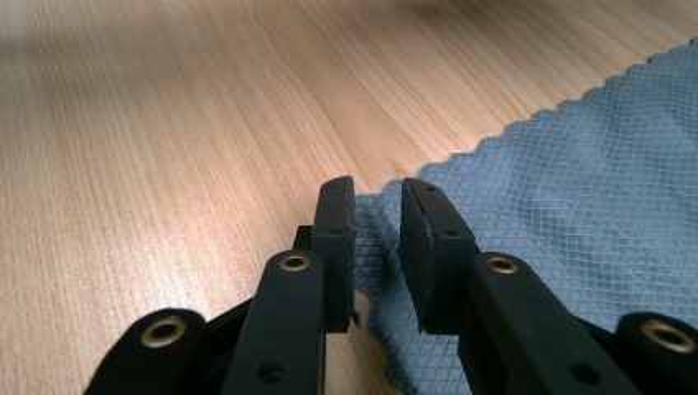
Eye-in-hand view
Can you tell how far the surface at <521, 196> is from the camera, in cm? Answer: about 12.2 cm
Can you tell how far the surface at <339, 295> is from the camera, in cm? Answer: about 7.7 cm
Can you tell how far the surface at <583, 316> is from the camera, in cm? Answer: about 10.3 cm
